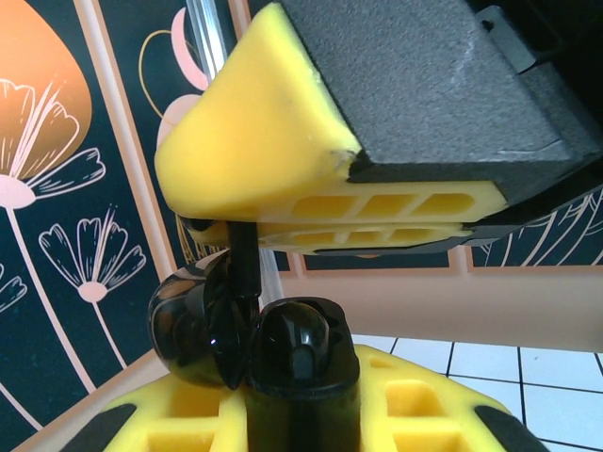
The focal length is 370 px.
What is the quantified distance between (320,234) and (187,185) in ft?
0.108

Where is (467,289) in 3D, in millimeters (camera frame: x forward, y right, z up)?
(693, 314, -115)

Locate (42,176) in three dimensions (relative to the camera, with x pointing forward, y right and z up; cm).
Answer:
(49.3, -34.3, 6.9)

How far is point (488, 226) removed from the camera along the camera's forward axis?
8.7 cm

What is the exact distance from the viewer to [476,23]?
6.4 cm

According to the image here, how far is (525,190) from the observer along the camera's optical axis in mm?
66

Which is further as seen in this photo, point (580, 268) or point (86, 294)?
point (580, 268)

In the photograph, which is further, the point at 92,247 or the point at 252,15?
the point at 252,15

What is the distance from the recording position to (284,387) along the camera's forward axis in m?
0.068

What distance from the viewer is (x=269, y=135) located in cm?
6.0

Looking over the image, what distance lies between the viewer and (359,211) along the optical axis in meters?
0.071

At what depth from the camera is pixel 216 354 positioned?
0.071m

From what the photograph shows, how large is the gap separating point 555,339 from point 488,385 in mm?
206

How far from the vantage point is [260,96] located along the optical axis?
2.43 inches

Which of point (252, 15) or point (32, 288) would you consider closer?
point (32, 288)

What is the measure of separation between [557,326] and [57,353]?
783 millimetres

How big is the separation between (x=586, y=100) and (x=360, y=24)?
0.142 feet
